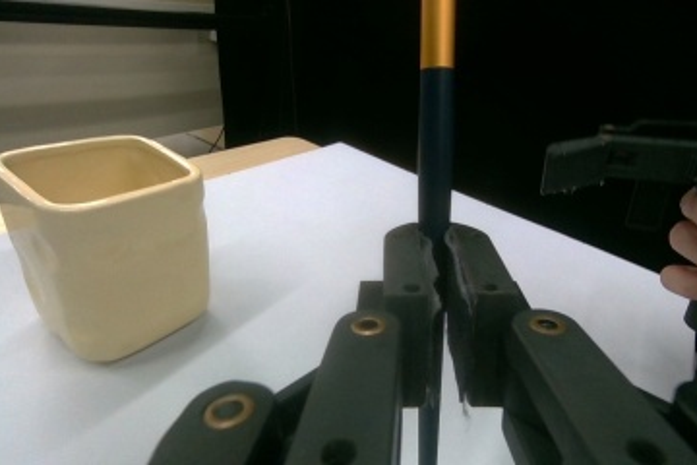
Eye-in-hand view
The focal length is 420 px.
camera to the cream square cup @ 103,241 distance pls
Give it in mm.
Close to 208 millimetres.
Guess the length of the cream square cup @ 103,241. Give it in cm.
close to 13.6 centimetres
